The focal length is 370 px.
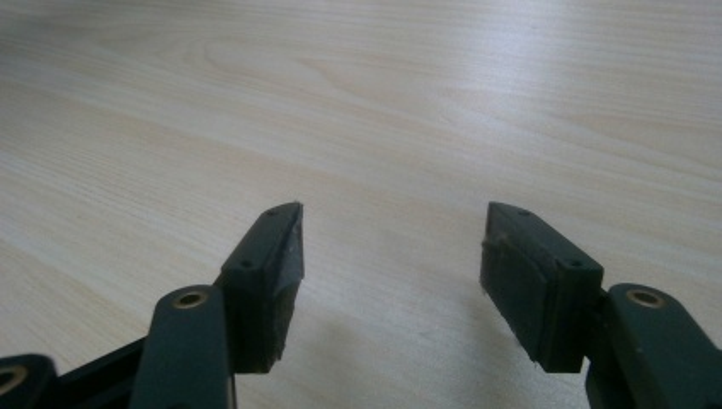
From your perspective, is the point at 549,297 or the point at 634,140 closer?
the point at 549,297

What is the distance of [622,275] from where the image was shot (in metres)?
0.12

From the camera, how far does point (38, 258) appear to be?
161 millimetres

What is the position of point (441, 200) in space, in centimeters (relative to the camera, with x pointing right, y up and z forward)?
(3.3, 0.2, 14.9)

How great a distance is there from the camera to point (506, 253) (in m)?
0.08

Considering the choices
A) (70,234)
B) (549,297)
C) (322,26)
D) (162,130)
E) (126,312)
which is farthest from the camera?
(322,26)

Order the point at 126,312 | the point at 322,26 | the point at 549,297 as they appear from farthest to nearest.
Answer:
the point at 322,26 → the point at 126,312 → the point at 549,297

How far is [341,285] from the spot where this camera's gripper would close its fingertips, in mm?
36

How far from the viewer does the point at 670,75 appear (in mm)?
170

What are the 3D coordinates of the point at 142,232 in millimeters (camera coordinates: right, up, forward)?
(-95, -12, 161)

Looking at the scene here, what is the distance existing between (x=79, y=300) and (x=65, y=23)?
0.26 m

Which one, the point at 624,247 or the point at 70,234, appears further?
the point at 70,234

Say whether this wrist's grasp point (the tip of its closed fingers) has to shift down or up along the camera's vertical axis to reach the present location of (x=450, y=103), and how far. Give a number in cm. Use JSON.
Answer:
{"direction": "up", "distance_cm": 5.5}

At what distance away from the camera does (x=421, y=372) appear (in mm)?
115

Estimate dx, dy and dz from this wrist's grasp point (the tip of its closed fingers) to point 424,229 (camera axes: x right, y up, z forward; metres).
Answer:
(0.016, -0.003, 0.031)

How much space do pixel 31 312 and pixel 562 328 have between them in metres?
0.19

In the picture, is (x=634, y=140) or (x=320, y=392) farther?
(x=634, y=140)

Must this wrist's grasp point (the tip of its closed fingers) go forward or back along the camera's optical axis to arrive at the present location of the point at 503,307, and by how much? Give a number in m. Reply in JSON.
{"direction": "back", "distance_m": 0.025}

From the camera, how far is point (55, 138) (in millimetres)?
207

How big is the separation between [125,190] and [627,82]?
0.24 metres

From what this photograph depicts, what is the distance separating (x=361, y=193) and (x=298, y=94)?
76mm

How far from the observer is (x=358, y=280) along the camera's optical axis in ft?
0.44

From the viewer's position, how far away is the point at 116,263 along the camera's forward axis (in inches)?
6.04

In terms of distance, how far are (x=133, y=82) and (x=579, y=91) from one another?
250mm

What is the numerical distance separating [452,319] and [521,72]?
0.431 feet

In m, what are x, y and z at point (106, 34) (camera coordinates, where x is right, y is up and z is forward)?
(-0.184, 0.123, 0.266)

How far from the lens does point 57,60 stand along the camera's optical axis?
0.26 m
